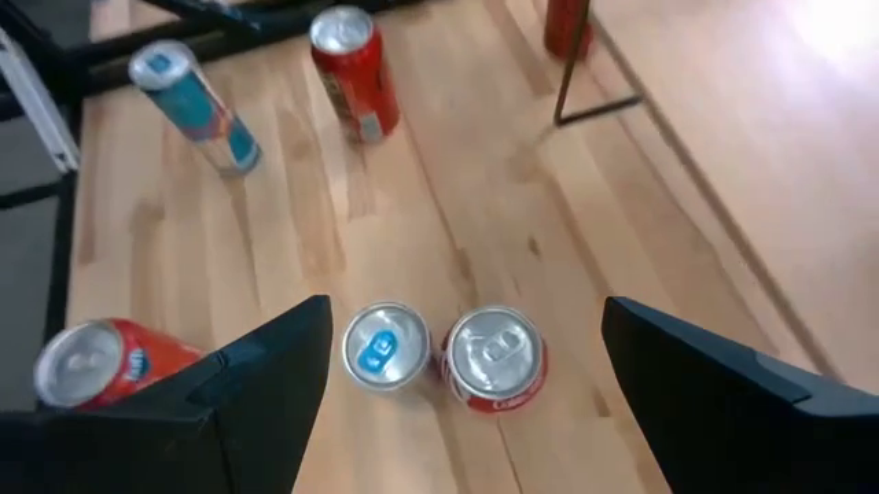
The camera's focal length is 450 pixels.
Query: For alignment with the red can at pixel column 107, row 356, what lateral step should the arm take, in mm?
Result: 219 millimeters left.
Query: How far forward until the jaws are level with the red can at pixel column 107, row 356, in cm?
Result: 14.2 centimeters.
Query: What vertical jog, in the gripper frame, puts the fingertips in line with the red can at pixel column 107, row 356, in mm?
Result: 109 millimeters down.
